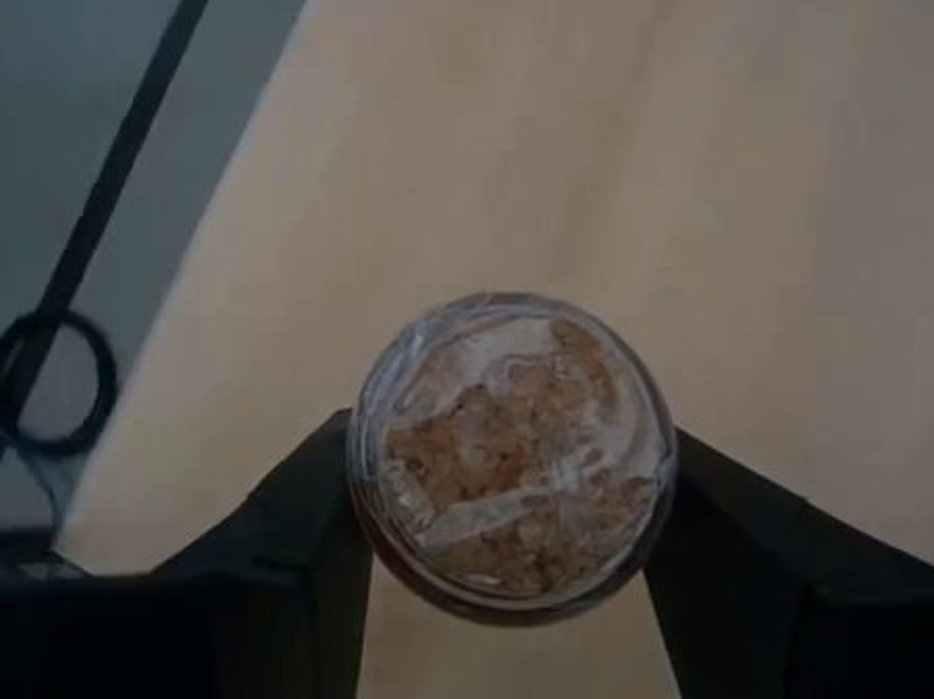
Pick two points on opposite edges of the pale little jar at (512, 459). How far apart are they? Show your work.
Real size ≈ 3.7 cm
Edge pixels: (512, 294), (512, 623)
Size in pixels = 623 − 294 = 329 px
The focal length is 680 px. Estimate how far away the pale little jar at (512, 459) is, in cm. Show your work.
Depth = focal length × real size ÷ size in pixels = 680 × 3.7 ÷ 329 = 7.6 cm
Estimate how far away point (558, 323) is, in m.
0.078
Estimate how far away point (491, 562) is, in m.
0.070
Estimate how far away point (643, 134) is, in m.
0.161
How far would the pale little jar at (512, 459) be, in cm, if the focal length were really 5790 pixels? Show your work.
Depth = focal length × real size ÷ size in pixels = 5790 × 3.7 ÷ 329 = 65.1 cm
